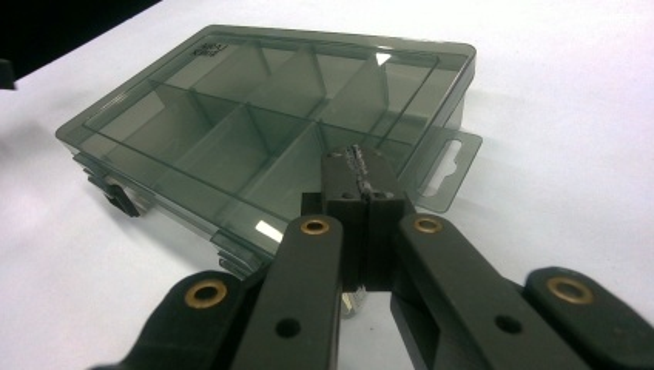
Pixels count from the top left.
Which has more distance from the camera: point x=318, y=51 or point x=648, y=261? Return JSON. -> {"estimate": "point x=318, y=51"}
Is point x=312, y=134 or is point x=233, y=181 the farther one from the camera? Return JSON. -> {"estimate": "point x=233, y=181"}
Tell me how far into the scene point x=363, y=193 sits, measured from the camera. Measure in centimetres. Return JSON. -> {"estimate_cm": 8.9}
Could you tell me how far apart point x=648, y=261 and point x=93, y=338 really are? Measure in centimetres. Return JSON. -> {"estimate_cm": 23.4}
